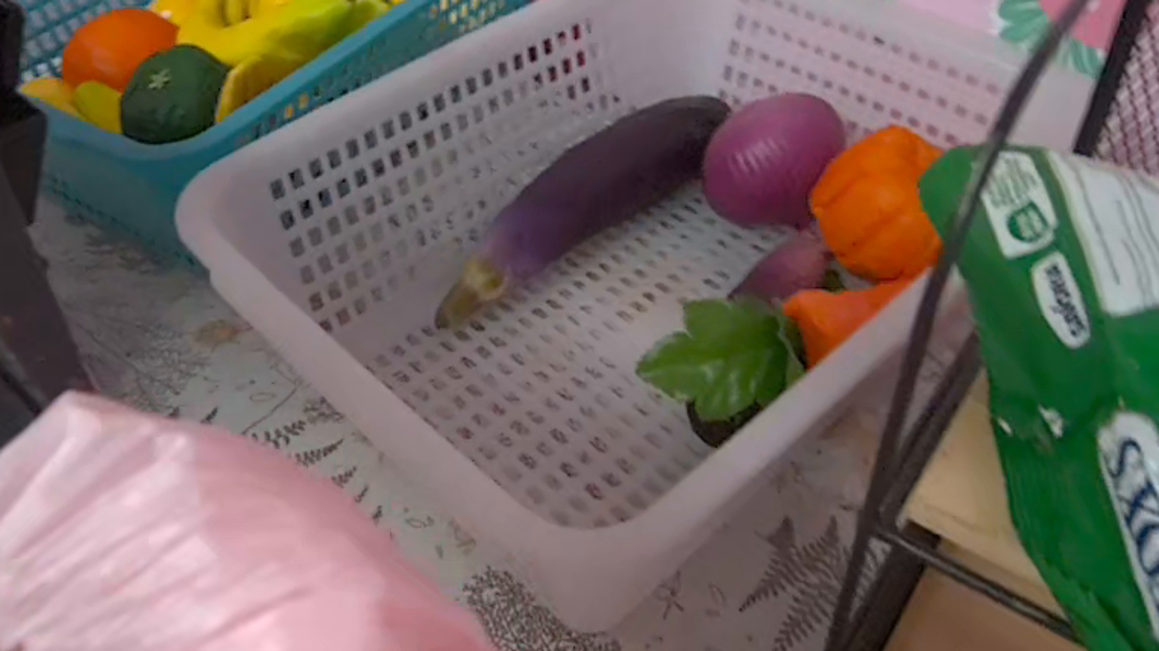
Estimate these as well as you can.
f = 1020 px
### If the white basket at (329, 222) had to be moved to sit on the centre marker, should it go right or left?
Right

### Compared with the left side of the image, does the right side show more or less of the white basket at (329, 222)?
Less

